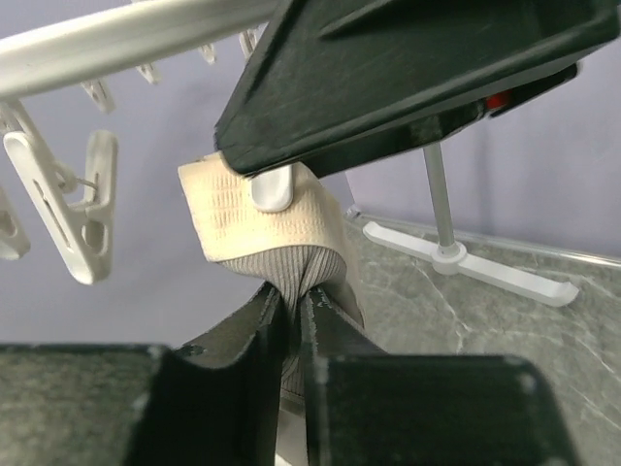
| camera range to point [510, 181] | 62.1 cm. |
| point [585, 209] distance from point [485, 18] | 62.5 cm. |
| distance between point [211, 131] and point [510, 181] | 50.1 cm. |
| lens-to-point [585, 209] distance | 56.9 cm. |
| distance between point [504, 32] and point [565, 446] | 7.5 cm. |
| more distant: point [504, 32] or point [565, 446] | Point [504, 32]. |
